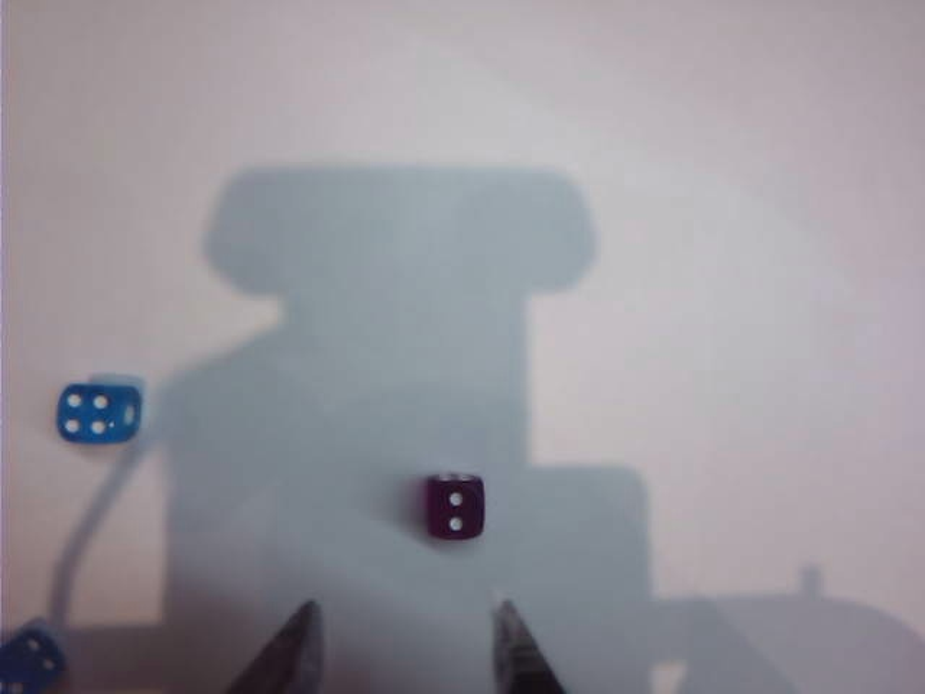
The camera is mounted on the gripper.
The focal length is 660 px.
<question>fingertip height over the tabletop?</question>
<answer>4.7 centimeters</answer>
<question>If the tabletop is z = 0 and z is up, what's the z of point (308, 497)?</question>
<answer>0.0 centimeters</answer>
